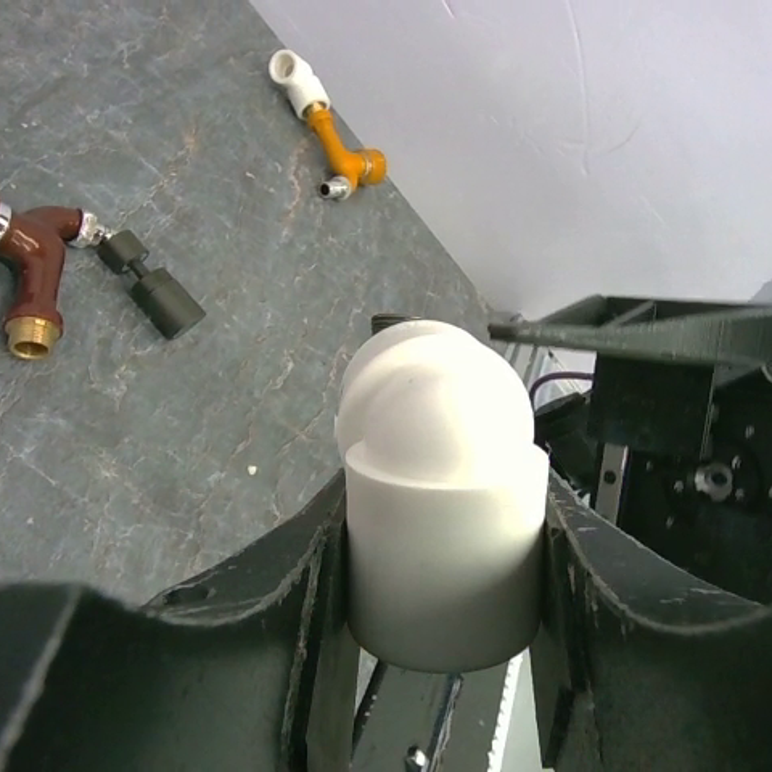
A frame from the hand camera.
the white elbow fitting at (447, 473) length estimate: 62 mm.
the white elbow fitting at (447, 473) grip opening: 33 mm.
